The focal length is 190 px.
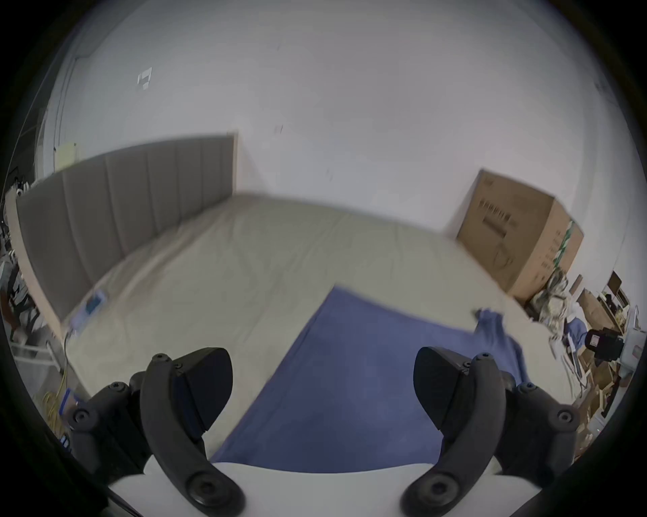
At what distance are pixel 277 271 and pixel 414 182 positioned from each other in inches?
36.97

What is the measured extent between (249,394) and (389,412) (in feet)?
0.745

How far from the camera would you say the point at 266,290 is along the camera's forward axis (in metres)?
0.433

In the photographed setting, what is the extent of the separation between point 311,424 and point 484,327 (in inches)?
21.12

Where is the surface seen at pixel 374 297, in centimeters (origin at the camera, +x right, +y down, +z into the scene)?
(13.0, 9.9, 47.4)

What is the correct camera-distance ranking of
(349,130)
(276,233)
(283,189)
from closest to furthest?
(276,233), (349,130), (283,189)

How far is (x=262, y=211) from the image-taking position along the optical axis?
845 mm

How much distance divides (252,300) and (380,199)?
36.94 inches

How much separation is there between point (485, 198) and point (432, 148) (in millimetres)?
431

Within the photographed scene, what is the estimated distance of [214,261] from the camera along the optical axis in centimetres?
48.6

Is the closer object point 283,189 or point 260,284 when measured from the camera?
point 260,284

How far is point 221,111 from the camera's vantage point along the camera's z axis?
32.86 inches

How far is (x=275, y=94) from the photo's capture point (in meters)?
0.785

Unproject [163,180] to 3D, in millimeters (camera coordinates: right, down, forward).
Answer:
(-594, -293, 502)

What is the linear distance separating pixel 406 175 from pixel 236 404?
1191mm

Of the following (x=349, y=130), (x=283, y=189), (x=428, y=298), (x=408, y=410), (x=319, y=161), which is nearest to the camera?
(x=408, y=410)

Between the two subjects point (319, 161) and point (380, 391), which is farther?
point (319, 161)

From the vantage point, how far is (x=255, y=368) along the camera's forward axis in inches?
10.81

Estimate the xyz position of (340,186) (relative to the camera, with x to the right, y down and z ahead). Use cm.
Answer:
(9.4, -42.1, 105.3)

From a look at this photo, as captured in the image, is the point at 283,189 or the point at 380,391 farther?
the point at 283,189

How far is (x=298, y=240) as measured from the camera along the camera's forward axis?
0.658 m

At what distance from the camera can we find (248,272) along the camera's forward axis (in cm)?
47.3

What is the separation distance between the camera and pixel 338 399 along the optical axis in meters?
0.252
